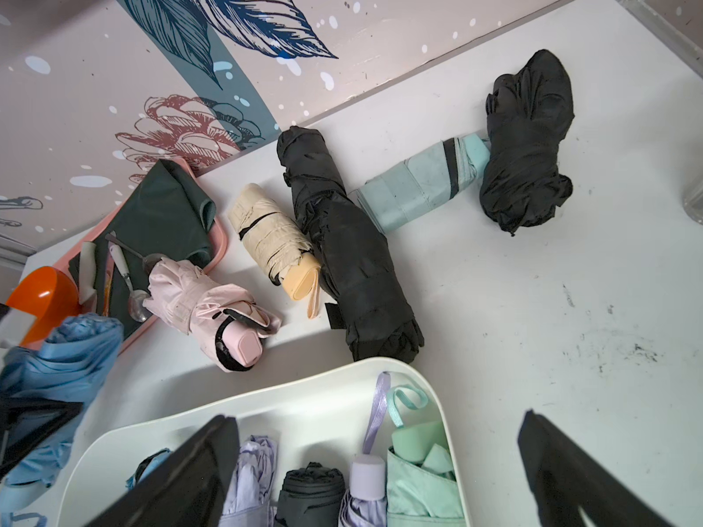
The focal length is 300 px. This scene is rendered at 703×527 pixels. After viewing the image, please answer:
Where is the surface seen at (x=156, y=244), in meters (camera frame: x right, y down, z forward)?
(-0.313, -0.029, 0.504)

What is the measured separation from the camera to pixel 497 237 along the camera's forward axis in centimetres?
31.0

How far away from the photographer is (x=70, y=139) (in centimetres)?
52.8

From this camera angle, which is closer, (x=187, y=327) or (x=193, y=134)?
(x=187, y=327)

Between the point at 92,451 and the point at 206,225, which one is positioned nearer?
the point at 92,451

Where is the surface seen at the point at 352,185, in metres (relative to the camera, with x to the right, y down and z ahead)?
(0.003, -0.103, 0.413)

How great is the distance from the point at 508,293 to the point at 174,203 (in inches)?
20.42

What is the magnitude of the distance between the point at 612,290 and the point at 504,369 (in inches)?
4.70

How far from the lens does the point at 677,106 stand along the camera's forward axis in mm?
286

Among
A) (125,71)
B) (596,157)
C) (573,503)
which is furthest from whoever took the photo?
(125,71)

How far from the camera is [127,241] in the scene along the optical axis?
538 mm

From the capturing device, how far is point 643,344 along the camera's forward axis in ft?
0.755

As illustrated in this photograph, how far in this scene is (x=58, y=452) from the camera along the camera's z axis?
1.034ft

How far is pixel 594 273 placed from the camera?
10.33 inches

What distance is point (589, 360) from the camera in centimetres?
24.1

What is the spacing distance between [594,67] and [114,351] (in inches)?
25.03

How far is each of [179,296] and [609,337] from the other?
0.448 m

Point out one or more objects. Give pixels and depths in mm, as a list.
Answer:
- pink tray (221, 244): 450 mm
